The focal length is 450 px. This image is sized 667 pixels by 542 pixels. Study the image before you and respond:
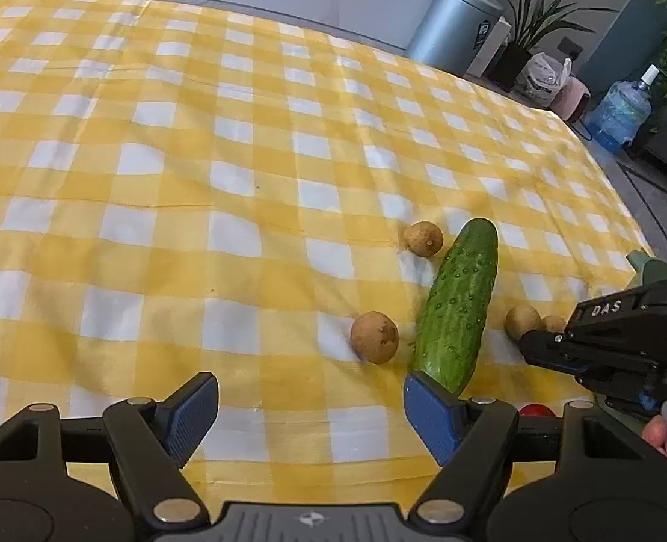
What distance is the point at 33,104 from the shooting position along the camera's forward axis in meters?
0.259

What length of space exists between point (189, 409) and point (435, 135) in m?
0.393

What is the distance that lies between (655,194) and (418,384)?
9.288 feet

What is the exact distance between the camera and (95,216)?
227 mm

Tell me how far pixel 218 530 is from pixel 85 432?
0.153 ft

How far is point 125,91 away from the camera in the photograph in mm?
301

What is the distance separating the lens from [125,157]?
26.0 centimetres

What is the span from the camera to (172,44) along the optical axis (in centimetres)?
36.4

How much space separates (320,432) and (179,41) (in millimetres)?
368

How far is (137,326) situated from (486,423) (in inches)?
6.71

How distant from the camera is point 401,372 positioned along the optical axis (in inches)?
9.65

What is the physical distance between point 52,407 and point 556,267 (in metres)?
0.399

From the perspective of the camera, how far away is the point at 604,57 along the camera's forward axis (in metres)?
2.025

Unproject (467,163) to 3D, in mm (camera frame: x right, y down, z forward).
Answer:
(132, -105, 421)

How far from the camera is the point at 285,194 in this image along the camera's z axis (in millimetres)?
298

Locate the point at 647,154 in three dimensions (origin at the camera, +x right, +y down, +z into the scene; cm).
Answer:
(208.5, -76.6, 236.9)

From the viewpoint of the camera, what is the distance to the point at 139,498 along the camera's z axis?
0.060 meters

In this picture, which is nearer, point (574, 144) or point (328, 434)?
point (328, 434)

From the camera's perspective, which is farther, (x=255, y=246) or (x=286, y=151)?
(x=286, y=151)

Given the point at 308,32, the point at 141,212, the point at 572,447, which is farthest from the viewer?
the point at 308,32

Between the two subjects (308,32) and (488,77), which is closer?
(308,32)

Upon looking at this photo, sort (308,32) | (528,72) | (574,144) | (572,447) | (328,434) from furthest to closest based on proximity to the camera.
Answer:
(528,72), (574,144), (308,32), (328,434), (572,447)

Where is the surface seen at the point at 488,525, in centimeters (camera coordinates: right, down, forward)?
(2.3, 3.7, 5.6)
